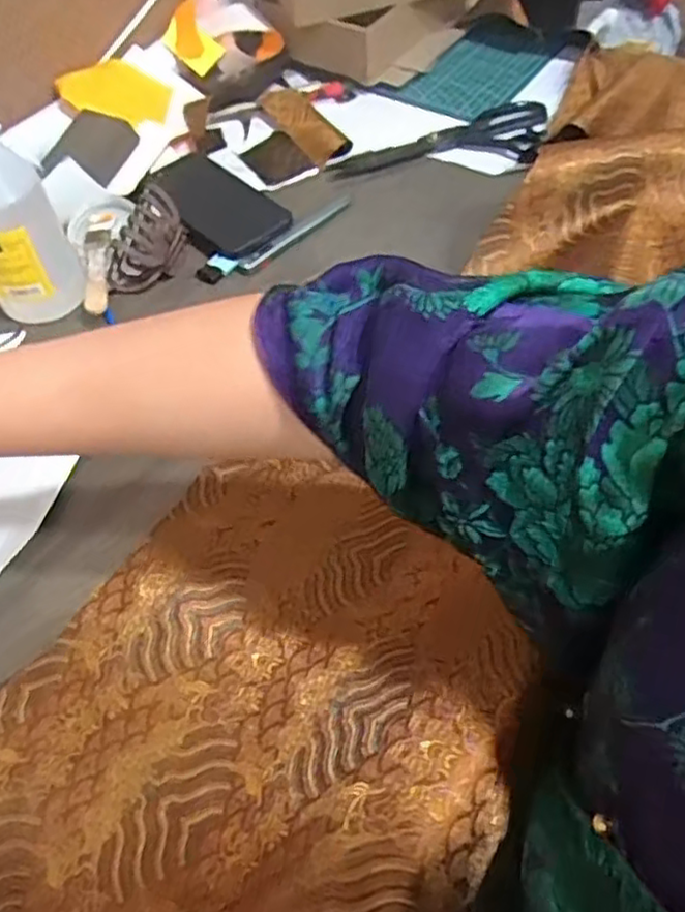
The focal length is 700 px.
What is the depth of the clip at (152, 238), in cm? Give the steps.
Edges: (165, 192), (110, 292)
Actual span: about 10.4 cm
Span in the image = sqrt((165 - 110)^2 + (292 - 192)^2) = 114 px
Distance from the camera = focal length * actual span / span in the image = 700 * 10.4 / 114 = 63.9 cm
